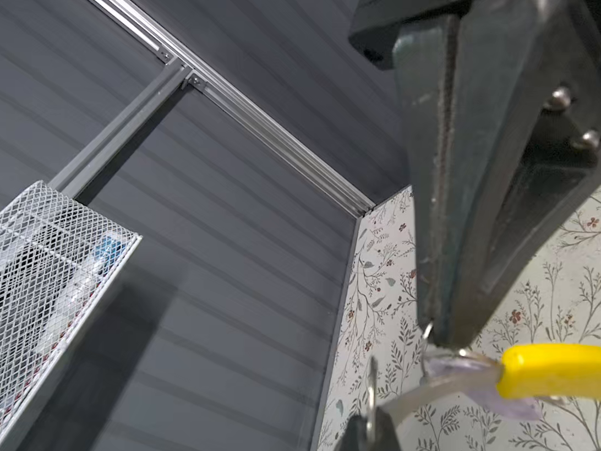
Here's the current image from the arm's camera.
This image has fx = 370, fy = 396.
How far from the camera would you say the point at x=536, y=62 is?
A. 7cm B. 38cm C. 12cm D. 21cm

A. 7cm

How far from the camera would you say the point at x=154, y=141 is?
A. 43cm B. 28cm C. 66cm

C. 66cm

How far from the camera would you say the point at x=38, y=14 is?
A. 64cm B. 186cm C. 38cm D. 109cm

A. 64cm

How far from the camera would you say the point at x=10, y=163 is?
A. 54cm B. 26cm C. 6cm D. 13cm

A. 54cm

How far from the camera would you say the point at x=355, y=276 is?
A. 137cm B. 71cm

B. 71cm

How far from the camera would you say the point at x=574, y=371 is?
A. 5cm B. 3cm C. 2cm D. 9cm

D. 9cm

Does the point at x=208, y=349 sit beyond the 36cm mark from the camera?
A. Yes B. No

A. Yes

How far off is the point at x=208, y=349 from the point at x=38, y=14?
A. 106cm B. 54cm

B. 54cm

